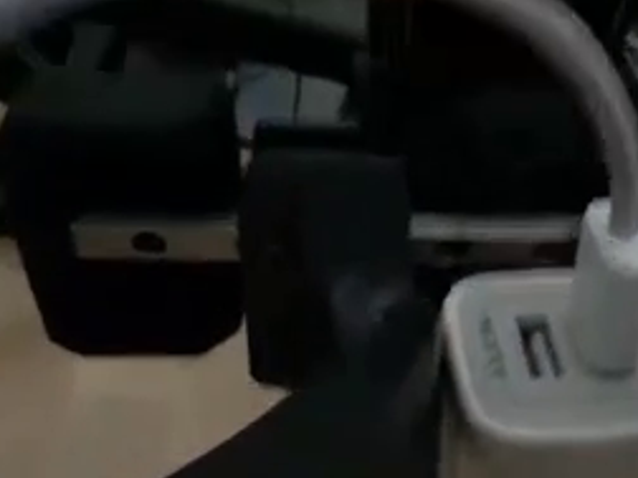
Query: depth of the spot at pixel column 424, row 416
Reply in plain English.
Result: The spot at pixel column 424, row 416 sits 8.7 cm from the camera.
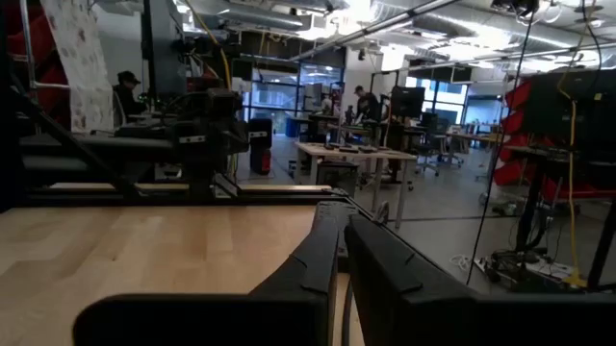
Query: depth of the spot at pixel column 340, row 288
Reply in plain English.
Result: The spot at pixel column 340, row 288 sits 45.4 cm from the camera.
